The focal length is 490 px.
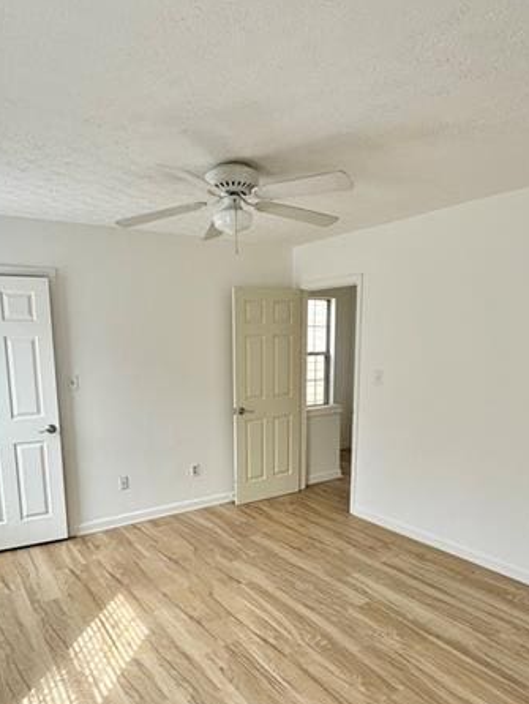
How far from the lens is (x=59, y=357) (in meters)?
3.77

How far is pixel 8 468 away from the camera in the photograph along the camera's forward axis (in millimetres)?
3486

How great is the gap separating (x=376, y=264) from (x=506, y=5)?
8.77 feet

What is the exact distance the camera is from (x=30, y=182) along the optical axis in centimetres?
285

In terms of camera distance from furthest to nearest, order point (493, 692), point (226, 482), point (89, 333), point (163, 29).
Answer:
point (226, 482) → point (89, 333) → point (493, 692) → point (163, 29)

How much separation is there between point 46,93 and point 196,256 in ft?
8.54

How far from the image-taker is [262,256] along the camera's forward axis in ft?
16.0

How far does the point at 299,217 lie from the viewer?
2.80m

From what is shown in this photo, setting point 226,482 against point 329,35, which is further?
point 226,482

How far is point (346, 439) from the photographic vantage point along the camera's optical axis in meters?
6.72

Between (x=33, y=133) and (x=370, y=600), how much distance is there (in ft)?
9.93

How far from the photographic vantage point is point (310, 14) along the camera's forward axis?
154 centimetres

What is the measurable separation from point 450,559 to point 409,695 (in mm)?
1560

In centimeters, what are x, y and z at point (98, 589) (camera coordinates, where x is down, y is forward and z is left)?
(157, 293, 109)

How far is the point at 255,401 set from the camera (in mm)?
4672

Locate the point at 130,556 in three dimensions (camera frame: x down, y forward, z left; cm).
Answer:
(156, 343, 102)

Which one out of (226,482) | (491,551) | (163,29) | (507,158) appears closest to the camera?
(163,29)

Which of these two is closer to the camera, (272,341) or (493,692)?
(493,692)

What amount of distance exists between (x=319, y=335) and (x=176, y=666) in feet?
14.4

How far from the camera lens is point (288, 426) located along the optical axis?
491 centimetres

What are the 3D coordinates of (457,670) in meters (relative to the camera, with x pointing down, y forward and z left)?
(1.54, 2.20, -0.92)

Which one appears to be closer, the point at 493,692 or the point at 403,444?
the point at 493,692

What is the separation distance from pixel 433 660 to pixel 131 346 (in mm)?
3125
